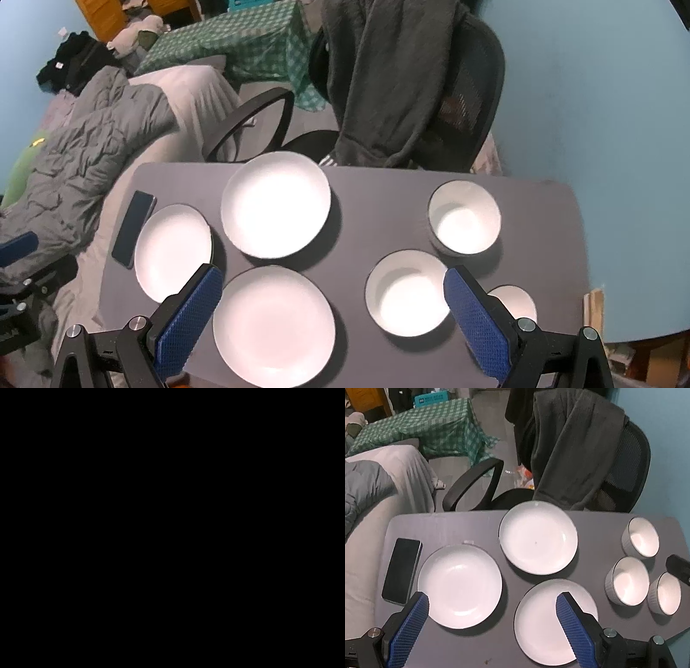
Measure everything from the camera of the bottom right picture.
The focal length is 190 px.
Can you measure the black office chair at pixel (x=628, y=465) to the dark phone at pixel (x=402, y=570)? 66.2 cm
How far from the camera would you say the black office chair at pixel (x=628, y=465) is? Approximately 47.2 cm.
In this photo, does the grey table at pixel (x=455, y=526) lie less than 90 cm from the point the shot was taken from? Reply YES or NO. YES
